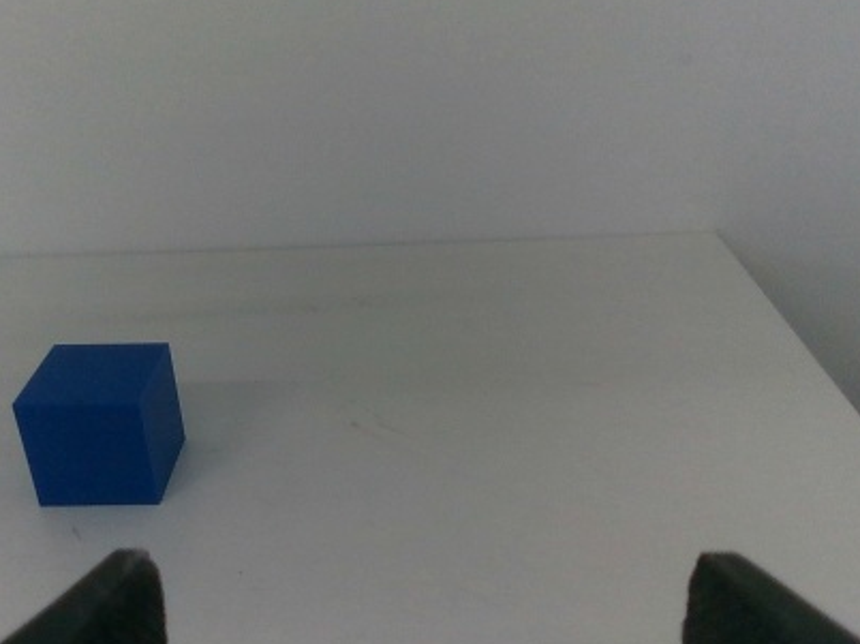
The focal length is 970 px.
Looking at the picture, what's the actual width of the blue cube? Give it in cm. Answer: 6.9
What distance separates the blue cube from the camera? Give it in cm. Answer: 38.7
